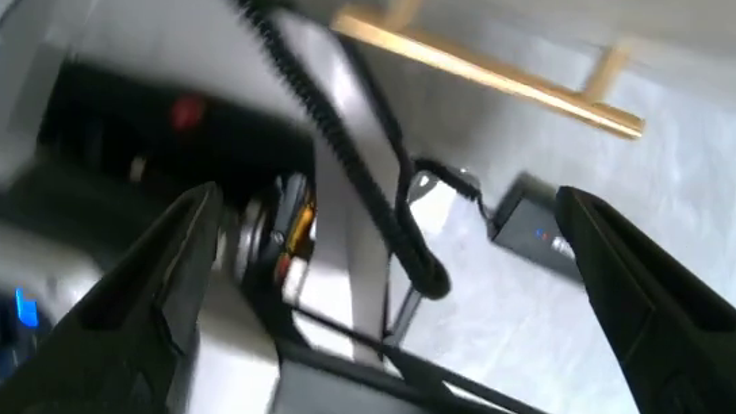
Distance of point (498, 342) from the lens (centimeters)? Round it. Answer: ~83 centimeters
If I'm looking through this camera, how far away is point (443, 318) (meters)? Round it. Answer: ~0.83 meters
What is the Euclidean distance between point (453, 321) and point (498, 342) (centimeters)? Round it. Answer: ~9 centimeters
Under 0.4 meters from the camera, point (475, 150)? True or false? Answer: false
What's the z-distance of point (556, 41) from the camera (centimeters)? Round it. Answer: ~64 centimeters
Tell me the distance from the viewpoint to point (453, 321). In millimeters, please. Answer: ~829 millimeters
